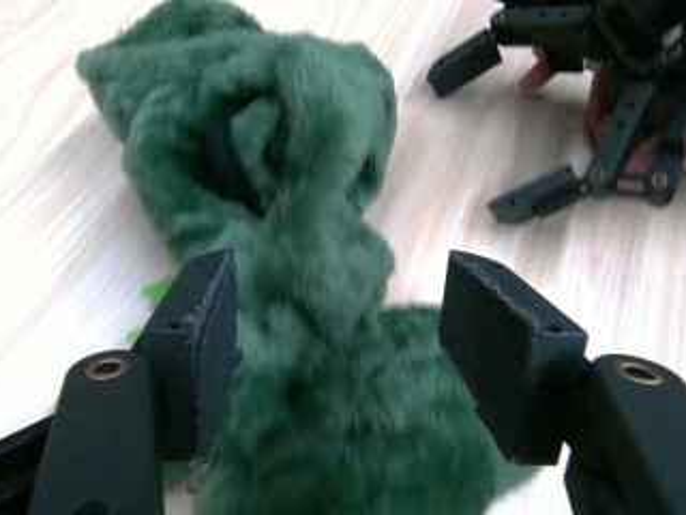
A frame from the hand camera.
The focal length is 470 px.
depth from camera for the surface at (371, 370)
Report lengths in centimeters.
15.5
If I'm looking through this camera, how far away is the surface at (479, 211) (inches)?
10.0
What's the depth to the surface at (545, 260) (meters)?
0.246
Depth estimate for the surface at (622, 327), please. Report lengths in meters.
0.235
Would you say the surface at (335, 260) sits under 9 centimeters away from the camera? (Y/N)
N
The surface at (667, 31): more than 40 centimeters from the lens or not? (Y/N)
N
